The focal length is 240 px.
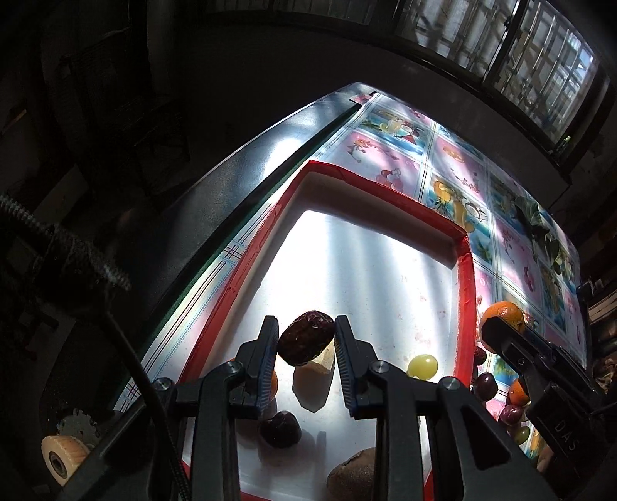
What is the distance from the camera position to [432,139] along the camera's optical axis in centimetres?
38.3

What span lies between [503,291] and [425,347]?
0.565 ft

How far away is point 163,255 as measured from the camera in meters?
0.178

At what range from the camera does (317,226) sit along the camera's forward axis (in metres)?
0.226

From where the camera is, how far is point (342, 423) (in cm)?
14.3

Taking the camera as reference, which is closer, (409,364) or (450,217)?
(409,364)

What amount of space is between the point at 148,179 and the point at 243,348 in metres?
1.466

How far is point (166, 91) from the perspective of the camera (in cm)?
107.8

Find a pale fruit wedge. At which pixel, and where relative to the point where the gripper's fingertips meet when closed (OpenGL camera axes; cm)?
(322,362), offset (1.1, -3.0, -1.0)

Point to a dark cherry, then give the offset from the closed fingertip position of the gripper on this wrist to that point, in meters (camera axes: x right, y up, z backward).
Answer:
(280,428), offset (-0.015, -0.067, 0.012)

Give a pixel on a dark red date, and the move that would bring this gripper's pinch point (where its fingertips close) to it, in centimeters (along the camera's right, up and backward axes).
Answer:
(305, 343), offset (0.0, -0.5, 2.1)

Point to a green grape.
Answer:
[521,434]

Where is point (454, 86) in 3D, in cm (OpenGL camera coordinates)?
(72.8, 85.9, -75.5)

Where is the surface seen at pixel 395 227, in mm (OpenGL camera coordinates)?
(97, 36, -243)

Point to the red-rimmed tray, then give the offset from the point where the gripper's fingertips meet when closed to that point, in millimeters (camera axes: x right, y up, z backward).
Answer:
(386, 193), offset (85, 106, -104)

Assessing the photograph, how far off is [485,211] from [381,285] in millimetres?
278

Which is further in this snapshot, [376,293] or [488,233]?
[488,233]

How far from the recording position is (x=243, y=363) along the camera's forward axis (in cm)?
8.3

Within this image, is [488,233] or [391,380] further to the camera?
[488,233]

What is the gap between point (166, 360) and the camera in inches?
5.74

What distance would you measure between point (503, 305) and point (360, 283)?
12.2 centimetres

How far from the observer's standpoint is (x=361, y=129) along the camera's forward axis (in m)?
0.352

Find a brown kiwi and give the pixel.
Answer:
[353,476]
